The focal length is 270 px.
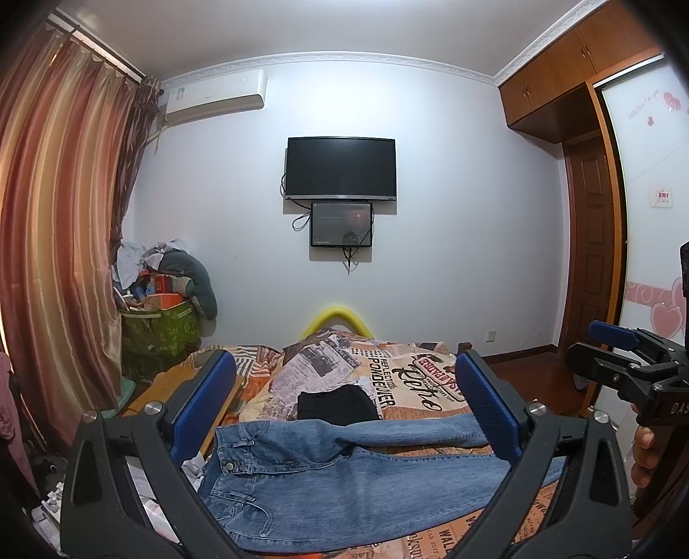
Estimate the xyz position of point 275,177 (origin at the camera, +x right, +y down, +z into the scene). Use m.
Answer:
(-0.489, -0.698, 1.708)

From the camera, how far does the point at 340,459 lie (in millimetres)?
429

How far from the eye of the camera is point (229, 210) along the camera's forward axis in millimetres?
1720

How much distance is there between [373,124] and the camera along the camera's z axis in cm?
167.7

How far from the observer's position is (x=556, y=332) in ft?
6.483

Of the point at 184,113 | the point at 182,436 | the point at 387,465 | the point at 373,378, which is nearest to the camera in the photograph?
the point at 182,436

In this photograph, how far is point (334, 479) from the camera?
37.4 cm

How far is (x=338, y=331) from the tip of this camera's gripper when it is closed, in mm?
1038

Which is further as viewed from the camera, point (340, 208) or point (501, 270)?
point (501, 270)

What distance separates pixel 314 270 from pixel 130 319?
1.336 m

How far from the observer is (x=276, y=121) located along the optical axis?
64.83 inches

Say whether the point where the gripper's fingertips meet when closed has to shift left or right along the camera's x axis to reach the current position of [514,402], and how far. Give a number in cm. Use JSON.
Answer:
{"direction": "right", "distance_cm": 5.9}

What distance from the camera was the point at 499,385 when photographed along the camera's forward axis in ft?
0.269

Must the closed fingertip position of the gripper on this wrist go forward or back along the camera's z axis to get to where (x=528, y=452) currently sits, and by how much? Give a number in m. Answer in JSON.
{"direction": "back", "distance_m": 0.083}

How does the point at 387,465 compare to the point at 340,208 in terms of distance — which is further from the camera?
the point at 340,208

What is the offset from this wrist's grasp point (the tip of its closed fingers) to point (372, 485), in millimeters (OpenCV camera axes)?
(45, 318, 213)

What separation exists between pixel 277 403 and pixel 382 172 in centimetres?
150.0

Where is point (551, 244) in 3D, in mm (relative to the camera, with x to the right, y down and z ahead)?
(1881, -309, 1869)

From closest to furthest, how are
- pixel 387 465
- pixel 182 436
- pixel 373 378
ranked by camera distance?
pixel 182 436 < pixel 387 465 < pixel 373 378

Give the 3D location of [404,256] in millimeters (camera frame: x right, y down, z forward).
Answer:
(411, -146, 1820)

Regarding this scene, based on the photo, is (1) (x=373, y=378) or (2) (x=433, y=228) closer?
(1) (x=373, y=378)

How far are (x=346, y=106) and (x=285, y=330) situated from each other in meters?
1.703

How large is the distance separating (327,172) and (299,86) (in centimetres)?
79.6

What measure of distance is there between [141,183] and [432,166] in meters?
2.372

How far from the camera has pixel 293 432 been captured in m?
0.495

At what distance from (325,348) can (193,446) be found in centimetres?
95.9

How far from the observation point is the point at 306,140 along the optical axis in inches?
63.36
